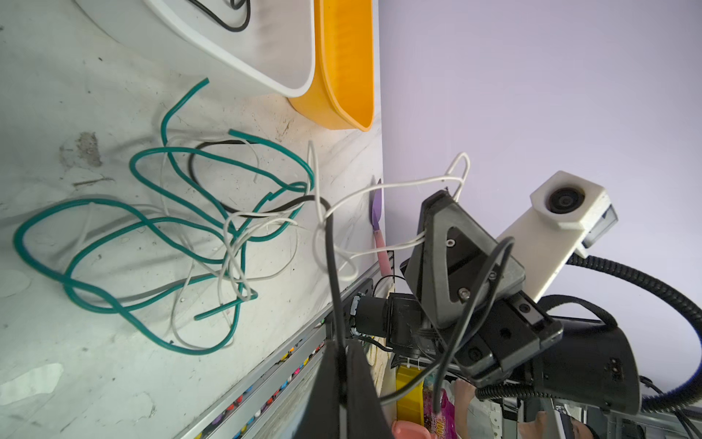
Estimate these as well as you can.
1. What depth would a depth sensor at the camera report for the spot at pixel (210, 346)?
About 20.2 centimetres.
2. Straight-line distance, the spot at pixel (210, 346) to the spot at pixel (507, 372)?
About 21.7 centimetres.
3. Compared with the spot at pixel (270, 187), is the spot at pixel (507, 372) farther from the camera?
Nope.
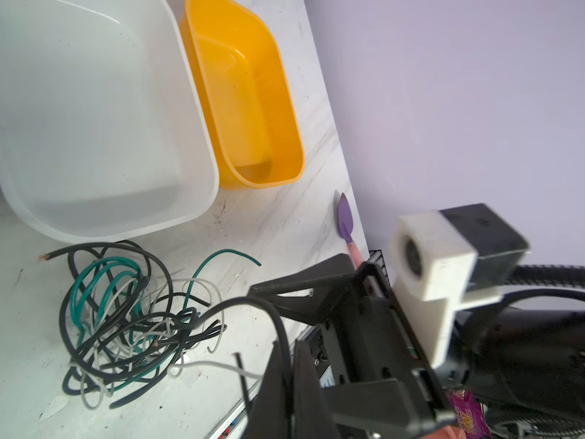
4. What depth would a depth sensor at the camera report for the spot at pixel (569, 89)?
About 44.2 centimetres.
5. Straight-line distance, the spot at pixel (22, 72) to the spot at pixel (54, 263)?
About 15.9 centimetres.
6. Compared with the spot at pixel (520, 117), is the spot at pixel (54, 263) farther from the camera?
Nope.
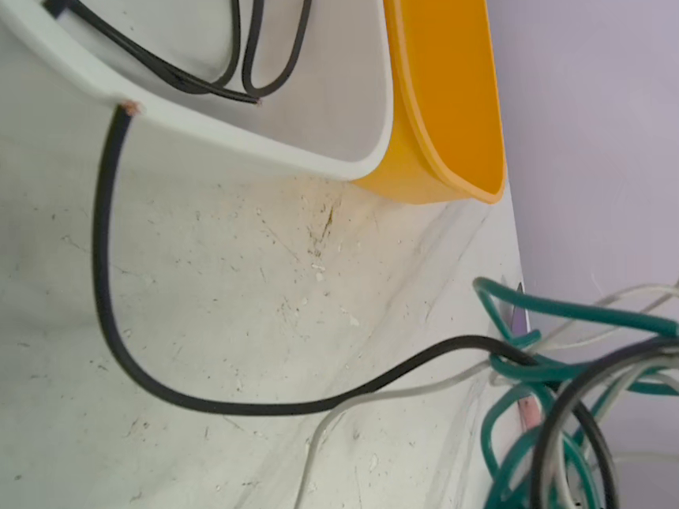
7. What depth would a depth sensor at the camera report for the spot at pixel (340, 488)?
About 26.0 centimetres.
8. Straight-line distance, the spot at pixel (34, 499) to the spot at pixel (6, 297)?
About 5.0 centimetres.
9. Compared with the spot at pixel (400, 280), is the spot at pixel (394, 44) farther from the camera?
Nope.
